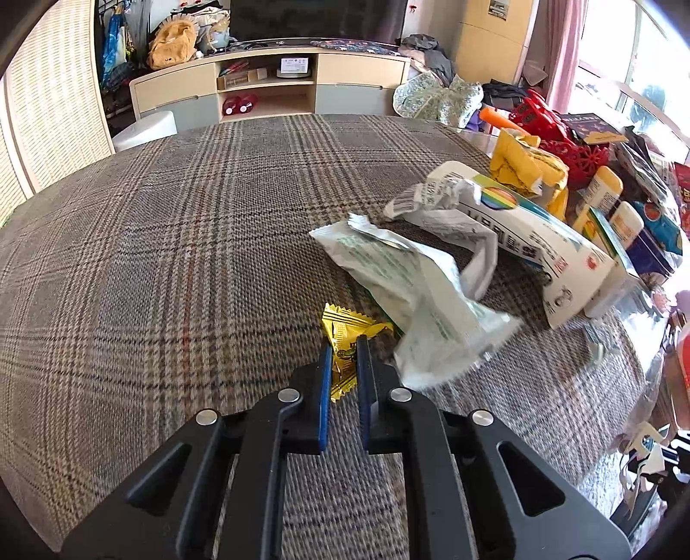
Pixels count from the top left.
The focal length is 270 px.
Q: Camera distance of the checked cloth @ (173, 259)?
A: 16.5 centimetres
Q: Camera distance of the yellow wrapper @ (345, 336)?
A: 11.9 centimetres
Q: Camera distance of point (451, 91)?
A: 117.2 centimetres
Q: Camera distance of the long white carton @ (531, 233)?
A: 14.5 centimetres
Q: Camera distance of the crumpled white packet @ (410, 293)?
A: 13.8 centimetres
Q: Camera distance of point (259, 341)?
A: 13.7 centimetres
